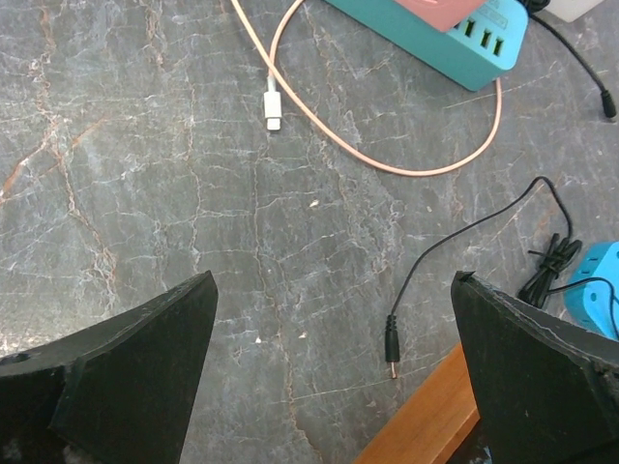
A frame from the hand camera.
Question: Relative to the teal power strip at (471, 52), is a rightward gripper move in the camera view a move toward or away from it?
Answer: Toward

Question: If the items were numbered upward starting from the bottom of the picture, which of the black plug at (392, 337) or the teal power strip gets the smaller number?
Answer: The black plug

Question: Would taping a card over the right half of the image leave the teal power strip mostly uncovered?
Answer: No

